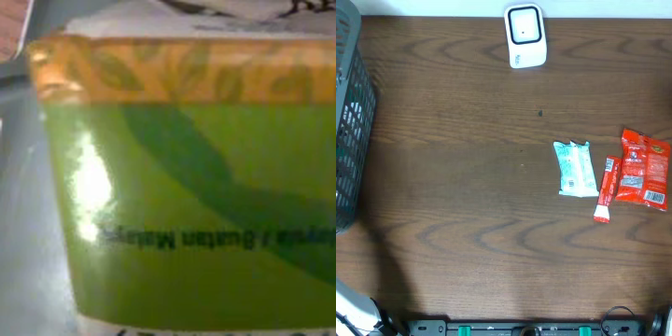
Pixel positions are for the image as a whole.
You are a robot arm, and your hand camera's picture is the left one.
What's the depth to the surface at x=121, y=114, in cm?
4.8

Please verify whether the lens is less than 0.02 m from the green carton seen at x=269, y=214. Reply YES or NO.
NO

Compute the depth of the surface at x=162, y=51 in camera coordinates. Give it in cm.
4.7

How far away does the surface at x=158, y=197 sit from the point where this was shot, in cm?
5.0

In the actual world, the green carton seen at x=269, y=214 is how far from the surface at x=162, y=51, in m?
0.017

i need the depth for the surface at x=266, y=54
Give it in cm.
4.5

